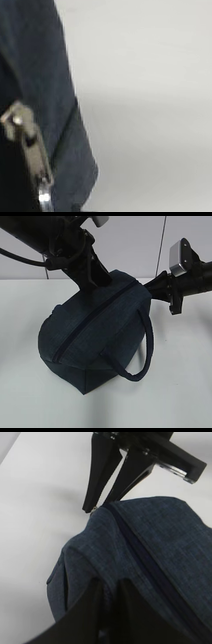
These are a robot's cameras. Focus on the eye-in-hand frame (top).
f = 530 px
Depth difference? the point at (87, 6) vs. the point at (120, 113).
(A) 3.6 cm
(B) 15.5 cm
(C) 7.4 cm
(C) 7.4 cm

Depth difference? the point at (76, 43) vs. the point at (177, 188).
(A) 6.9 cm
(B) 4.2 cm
(A) 6.9 cm

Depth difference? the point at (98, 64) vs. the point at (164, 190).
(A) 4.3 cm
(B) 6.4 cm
(B) 6.4 cm

